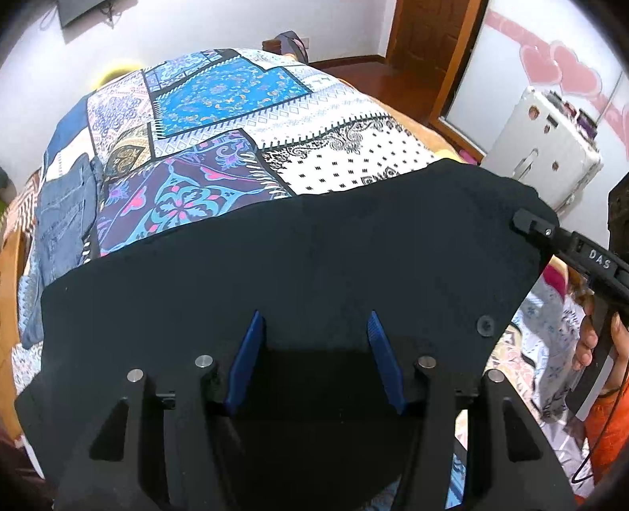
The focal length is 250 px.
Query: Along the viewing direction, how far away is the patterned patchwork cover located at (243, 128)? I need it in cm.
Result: 29.4 centimeters
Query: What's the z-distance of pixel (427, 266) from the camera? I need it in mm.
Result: 156 millimeters
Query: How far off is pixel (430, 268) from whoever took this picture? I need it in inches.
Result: 6.1 inches
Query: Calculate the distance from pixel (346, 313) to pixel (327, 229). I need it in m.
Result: 0.059 meters
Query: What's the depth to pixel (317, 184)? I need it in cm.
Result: 24.8 centimeters
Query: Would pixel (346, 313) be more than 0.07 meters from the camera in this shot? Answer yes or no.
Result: yes
